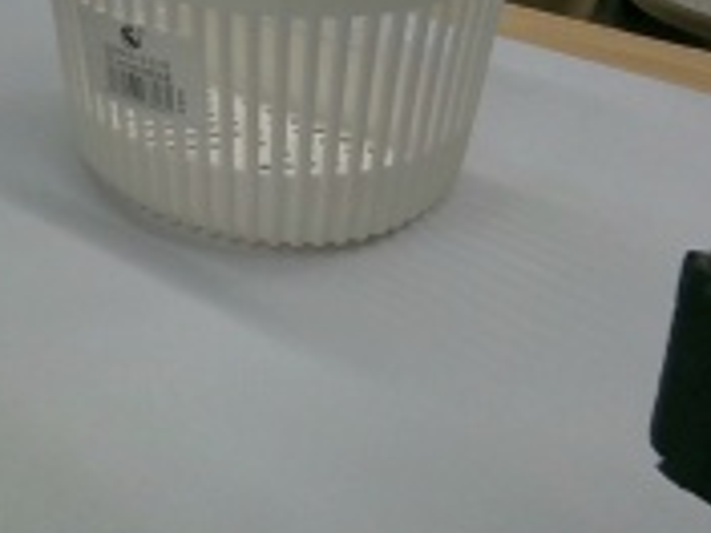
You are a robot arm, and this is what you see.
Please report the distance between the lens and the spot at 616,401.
around 0.251 m

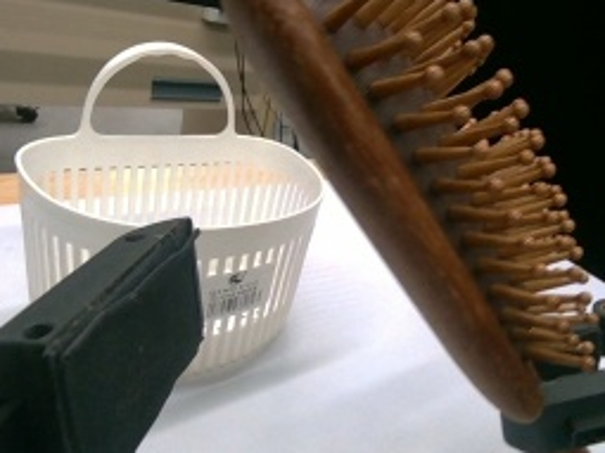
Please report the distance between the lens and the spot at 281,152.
around 0.355 m

